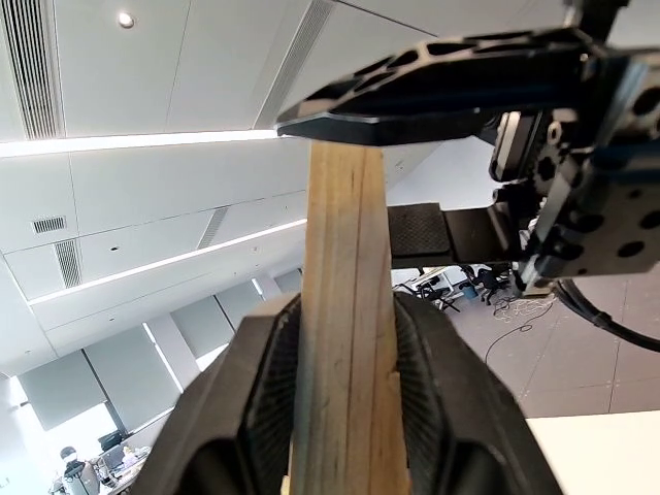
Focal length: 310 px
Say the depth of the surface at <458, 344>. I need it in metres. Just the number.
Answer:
0.068
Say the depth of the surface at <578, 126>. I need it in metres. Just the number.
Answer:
0.101
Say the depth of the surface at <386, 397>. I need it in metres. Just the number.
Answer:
0.085
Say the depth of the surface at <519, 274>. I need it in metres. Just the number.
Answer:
0.150
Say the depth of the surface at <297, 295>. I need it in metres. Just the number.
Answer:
0.095
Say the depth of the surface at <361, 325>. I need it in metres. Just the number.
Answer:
0.090
